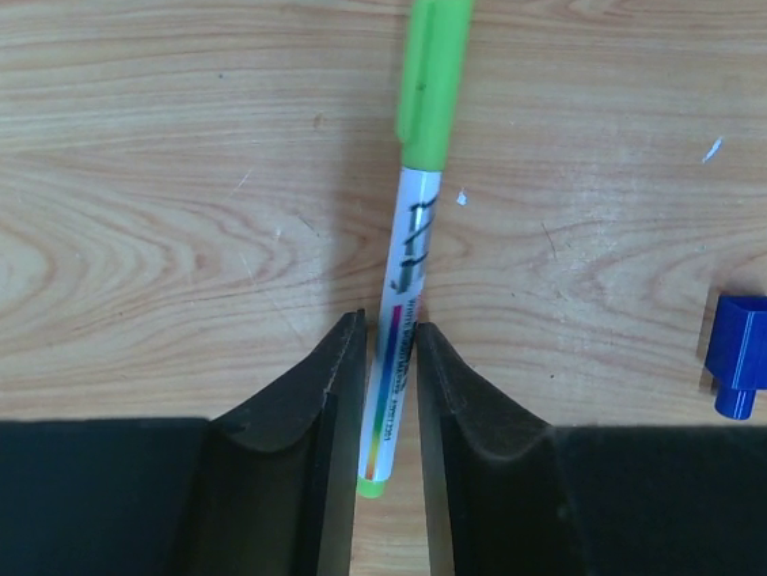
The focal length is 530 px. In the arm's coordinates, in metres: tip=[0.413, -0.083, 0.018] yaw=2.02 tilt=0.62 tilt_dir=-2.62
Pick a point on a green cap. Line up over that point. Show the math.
Green cap: at (435, 46)
Going straight down, the gripper lands at: (388, 327)
Offset right in the image ≈ 0.009 m
Offset up in the image ≈ 0.072 m
Image right, in the arm's axes = (cos(yaw), sin(yaw)) = (cos(2.02), sin(2.02)) = (-0.434, 0.901)
Image up, in the arm's axes = (-sin(yaw), cos(yaw)) = (-0.901, -0.434)
Move = offset right * image right + offset up * image up = 0.009 * (-0.434, 0.901) + 0.072 * (-0.901, -0.434) = (-0.069, -0.023) m
Target = tip + move = (0.413, -0.083) + (-0.069, -0.023) = (0.344, -0.106) m
Distance to move = sqrt((-0.069)^2 + (-0.023)^2) = 0.073 m
Lined up to begin with (within 0.02 m)? 0.073 >= 0.02, so no
